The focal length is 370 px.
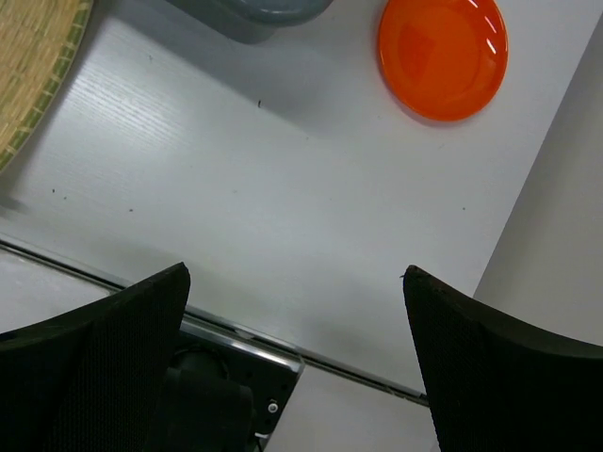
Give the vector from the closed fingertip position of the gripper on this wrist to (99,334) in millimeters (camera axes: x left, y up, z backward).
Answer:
(43, -7, 65)

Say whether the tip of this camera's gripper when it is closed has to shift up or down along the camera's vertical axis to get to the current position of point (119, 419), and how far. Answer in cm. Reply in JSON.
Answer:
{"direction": "down", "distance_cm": 3.1}

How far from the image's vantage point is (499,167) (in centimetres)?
42.4

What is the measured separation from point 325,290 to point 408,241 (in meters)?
0.106

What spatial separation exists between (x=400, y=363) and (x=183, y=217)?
0.946 feet

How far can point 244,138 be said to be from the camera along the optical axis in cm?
35.4

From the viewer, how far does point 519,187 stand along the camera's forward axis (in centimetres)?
43.4

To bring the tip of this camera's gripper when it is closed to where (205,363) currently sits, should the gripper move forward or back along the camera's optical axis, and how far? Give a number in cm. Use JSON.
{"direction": "forward", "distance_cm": 17.5}

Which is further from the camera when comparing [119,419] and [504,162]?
[504,162]

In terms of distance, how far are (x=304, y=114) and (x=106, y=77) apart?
180 mm

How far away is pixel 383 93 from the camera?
0.382m

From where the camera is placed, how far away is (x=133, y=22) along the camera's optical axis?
321 mm

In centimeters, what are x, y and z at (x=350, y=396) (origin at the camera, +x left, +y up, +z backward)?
(-4.4, -19.1, -40.4)

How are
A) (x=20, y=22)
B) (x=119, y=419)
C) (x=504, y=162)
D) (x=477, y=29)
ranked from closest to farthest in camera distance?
(x=119, y=419), (x=20, y=22), (x=477, y=29), (x=504, y=162)

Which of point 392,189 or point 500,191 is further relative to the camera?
point 500,191

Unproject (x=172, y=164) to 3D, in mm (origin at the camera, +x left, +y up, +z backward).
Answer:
(127, 55, -342)

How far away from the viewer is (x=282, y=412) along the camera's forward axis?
15.26 inches

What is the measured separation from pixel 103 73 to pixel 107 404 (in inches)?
12.54

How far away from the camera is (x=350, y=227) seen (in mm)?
389

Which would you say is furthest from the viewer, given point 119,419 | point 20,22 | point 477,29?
point 477,29

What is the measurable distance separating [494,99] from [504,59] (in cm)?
4.2

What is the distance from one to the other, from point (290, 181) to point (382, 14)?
19.3cm

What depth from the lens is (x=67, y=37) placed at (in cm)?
30.6

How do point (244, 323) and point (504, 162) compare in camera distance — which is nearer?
point (244, 323)

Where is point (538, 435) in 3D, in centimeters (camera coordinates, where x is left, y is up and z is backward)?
(-4.0, -3.7, -6.4)

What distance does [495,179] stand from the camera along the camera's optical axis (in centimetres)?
42.4

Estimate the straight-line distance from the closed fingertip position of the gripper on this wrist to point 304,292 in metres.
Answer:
0.242
